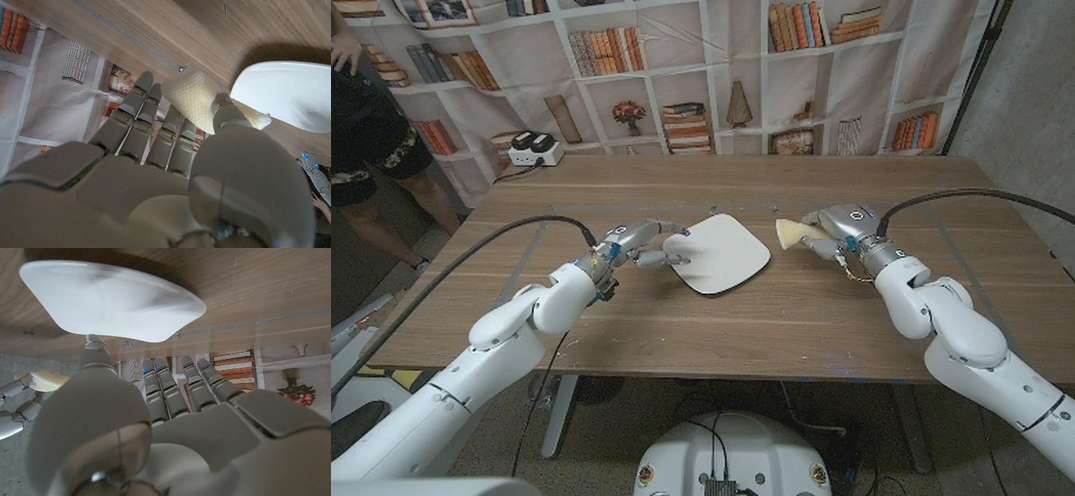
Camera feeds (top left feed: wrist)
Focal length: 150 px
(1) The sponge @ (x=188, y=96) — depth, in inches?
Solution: 5.0
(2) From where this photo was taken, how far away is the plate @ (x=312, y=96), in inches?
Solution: 8.7
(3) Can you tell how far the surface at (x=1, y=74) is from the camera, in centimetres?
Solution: 47.7
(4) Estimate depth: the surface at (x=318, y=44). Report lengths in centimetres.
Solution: 16.5
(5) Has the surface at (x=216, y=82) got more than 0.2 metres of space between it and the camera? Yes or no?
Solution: Yes.
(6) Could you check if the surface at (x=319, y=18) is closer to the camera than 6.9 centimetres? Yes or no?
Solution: No.
